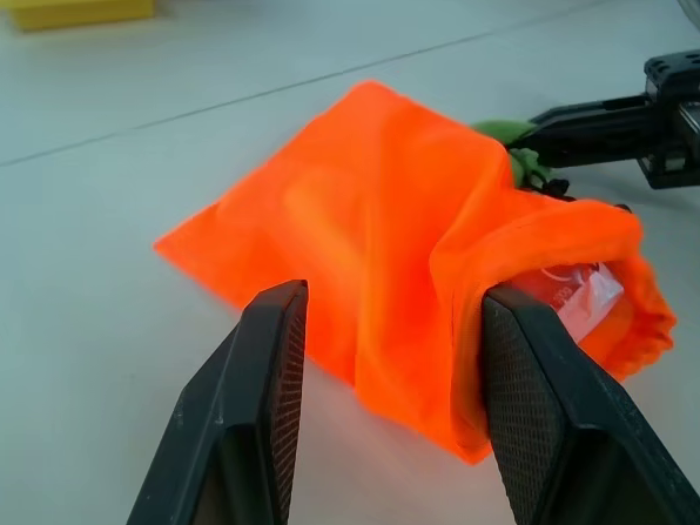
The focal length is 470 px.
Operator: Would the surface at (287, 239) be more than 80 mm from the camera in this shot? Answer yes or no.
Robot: Yes
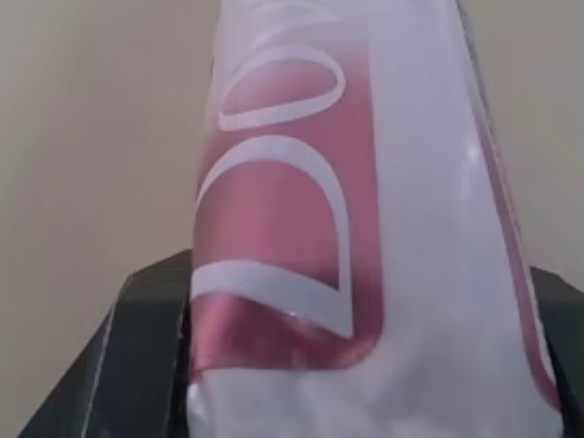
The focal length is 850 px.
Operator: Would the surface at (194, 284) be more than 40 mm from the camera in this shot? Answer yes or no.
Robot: Yes
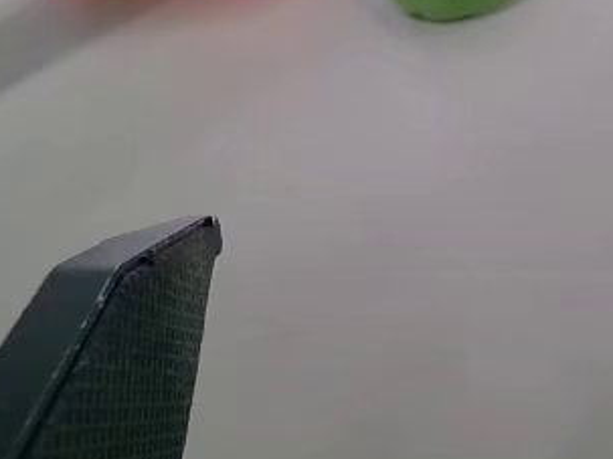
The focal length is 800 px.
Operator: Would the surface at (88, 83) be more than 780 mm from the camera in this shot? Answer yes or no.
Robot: No
